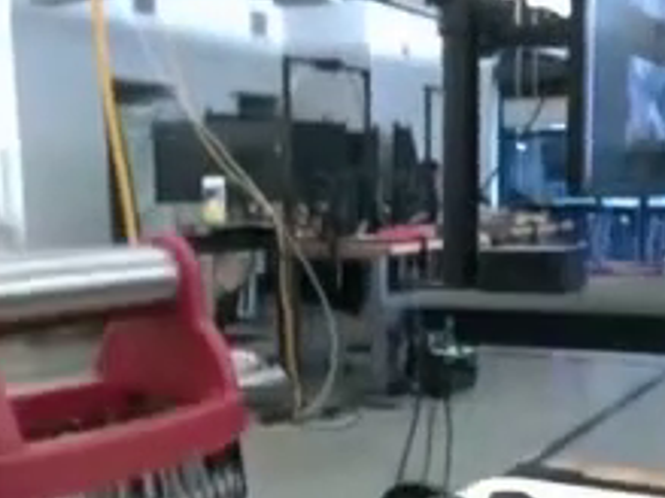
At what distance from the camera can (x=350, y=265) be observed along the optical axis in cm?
527.1

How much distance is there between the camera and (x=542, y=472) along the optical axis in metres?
0.888

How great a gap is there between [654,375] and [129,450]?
4.508 m

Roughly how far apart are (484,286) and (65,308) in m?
0.975

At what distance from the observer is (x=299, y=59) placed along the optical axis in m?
5.272

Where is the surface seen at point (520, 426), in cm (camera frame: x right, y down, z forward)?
(74.9, 70.6, 382.2)

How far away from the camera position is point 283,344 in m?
4.970

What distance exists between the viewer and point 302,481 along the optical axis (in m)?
3.681

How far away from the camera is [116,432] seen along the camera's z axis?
0.288 metres

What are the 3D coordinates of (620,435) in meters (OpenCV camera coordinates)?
(1.091, 0.705, 3.612)

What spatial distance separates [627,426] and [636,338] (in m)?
2.842

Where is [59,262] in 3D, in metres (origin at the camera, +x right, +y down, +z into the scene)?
(-0.085, 0.005, 0.314)

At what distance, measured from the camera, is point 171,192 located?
511.3 cm

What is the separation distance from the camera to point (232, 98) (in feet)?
17.322

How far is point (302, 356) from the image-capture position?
5.146 m

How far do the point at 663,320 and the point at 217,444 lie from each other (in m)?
0.868

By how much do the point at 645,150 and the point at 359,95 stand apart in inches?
168.49
